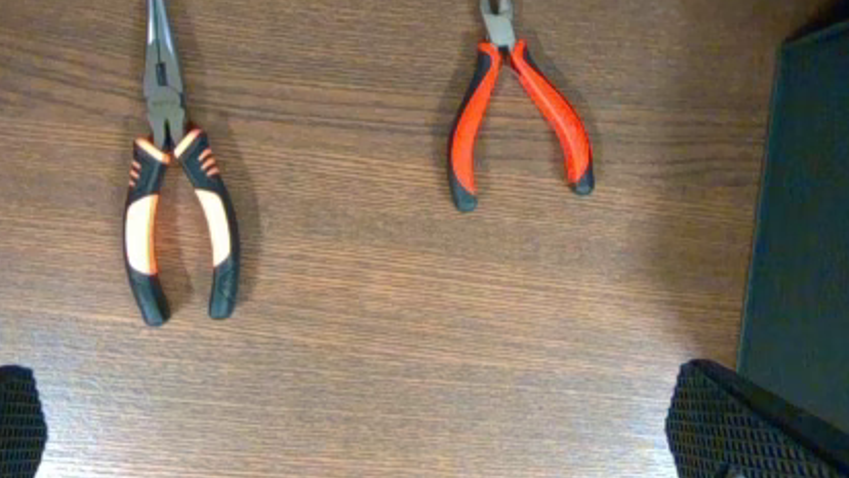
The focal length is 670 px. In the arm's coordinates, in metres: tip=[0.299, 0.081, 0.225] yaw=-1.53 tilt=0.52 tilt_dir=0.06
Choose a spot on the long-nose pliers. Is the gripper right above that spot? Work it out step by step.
Long-nose pliers: pixel (179, 142)
Where the gripper would land: (363, 260)
Error right in the picture ~ -0.088 m
Error up in the picture ~ 0.056 m
Picture right, in the arm's axes = (cos(yaw), sin(yaw)) = (cos(-1.53), sin(-1.53)) = (0.041, -0.999)
Picture up, in the arm's axes = (-sin(yaw), cos(yaw)) = (0.999, 0.041)
Move = error right * picture right + error up * picture up = -0.088 * (0.041, -0.999) + 0.056 * (0.999, 0.041) = (0.052, 0.090) m
Target = tip + move = (0.299, 0.081) + (0.052, 0.090) = (0.351, 0.171) m
Distance to move = sqrt(0.052**2 + 0.090**2) = 0.104 m
Lined up (within 0.02 m)? 0.104 >= 0.02, so no
